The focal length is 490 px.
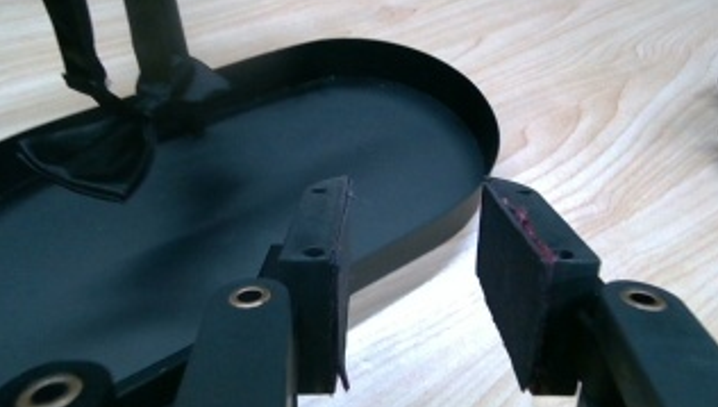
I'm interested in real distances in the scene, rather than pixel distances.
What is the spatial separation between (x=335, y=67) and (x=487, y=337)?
0.199 metres

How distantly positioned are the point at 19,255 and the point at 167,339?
8.9 cm

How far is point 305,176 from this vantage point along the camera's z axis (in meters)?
0.276

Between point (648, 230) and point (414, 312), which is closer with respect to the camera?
point (414, 312)

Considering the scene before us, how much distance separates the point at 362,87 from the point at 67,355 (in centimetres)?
22.5

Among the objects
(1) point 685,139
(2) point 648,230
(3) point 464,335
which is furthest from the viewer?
(1) point 685,139

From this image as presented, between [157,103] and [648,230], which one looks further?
[648,230]

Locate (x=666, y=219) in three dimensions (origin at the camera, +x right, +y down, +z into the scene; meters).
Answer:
(0.172, 0.009, 0.270)

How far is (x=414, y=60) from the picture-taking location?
315 millimetres

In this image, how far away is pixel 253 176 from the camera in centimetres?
27.4

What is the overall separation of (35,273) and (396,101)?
0.727 feet

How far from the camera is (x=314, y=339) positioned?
7.7 cm

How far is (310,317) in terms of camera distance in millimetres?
76

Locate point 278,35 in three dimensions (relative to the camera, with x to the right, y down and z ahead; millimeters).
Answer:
(-61, -128, 373)

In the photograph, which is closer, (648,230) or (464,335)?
(464,335)

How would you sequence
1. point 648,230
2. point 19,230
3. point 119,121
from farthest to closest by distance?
point 648,230 > point 19,230 > point 119,121

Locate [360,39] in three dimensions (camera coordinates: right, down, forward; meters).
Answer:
(0.001, -0.105, 0.314)

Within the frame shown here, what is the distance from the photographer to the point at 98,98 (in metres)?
0.186

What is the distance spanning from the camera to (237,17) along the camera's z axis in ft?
1.270

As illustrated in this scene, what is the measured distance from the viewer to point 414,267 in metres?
0.244

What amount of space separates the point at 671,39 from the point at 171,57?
1.283 feet

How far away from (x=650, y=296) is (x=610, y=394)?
0.048 ft

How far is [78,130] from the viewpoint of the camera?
0.193 meters
